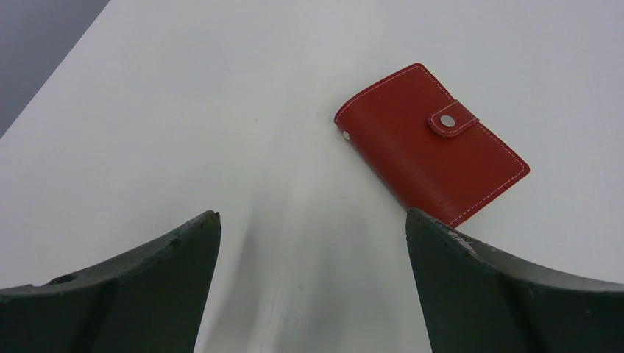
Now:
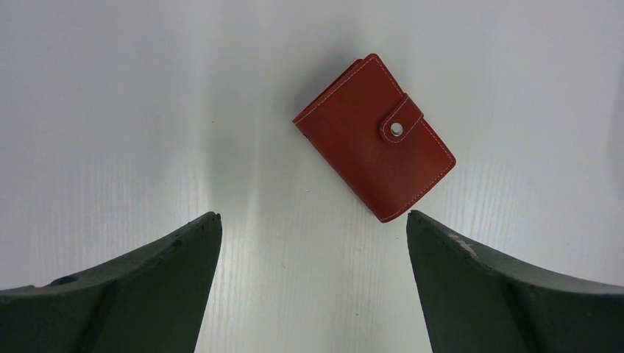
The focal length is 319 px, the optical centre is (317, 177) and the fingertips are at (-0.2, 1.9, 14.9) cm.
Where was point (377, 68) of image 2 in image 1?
[422, 75]
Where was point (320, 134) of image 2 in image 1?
[360, 125]
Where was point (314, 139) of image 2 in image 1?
[353, 131]
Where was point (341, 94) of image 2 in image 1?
[384, 89]
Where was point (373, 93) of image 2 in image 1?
[419, 92]
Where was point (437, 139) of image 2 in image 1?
[500, 142]
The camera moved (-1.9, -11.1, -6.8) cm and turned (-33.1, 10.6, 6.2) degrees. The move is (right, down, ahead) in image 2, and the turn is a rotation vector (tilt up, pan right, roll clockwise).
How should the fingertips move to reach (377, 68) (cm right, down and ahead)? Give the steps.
In image 1: (422, 75)
Lens distortion: small
Corrected for the turn = (422, 75) rotated by (33.1, -10.6, -6.2) degrees = (364, -214)
Shift in y = -214 - 68 = -282 px
Pixels from centre = -214 - 177 = -391 px
Depth = (focal length × move down - pixels from centre × move ahead) / shift = (319 × (-11.1) - (-391) × (-6.8)) / (-282) = (-3540.9 - 2658.8) / (-282) = -6199.7 / (-282) = 22.0 cm
Right of the camera = (x - centre x) × depth / focal length = (377 - 317) × 22.0 / 319 = 4.1 cm
Down from the camera = (y - centre y) × depth / focal length = (68 - 177) × 22.0 / 319 = -7.5 cm
Offset = (right, down, depth) - fingertips = (4.1, -7.5, 22.0) - (-0.2, 1.9, 14.9) = (4.3, -9.4, 7.1) cm
If I closed now, would that point be between the fingertips? no
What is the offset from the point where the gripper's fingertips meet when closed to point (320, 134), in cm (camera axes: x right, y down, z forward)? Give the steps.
In image 1: (360, 125)
Lens distortion: small
Corrected for the turn = (360, 125) rotated by (33.1, -10.6, -6.2) degrees = (283, -115)
Shift in y = -115 - 134 = -249 px
Pixels from centre = -115 - 177 = -292 px
Depth = (focal length × move down - pixels from centre × move ahead) / shift = (319 × (-11.1) - (-292) × (-6.8)) / (-249) = (-3540.9 - 1985.6) / (-249) = -5526.5 / (-249) = 22.2 cm
Right of the camera = (x - centre x) × depth / focal length = (320 - 317) × 22.2 / 319 = 0.2 cm
Down from the camera = (y - centre y) × depth / focal length = (134 - 177) × 22.2 / 319 = -3.0 cm
Offset = (right, down, depth) - fingertips = (0.2, -3.0, 22.2) - (-0.2, 1.9, 14.9) = (0.4, -4.9, 7.3) cm
If I closed now, would that point be between the fingertips? no
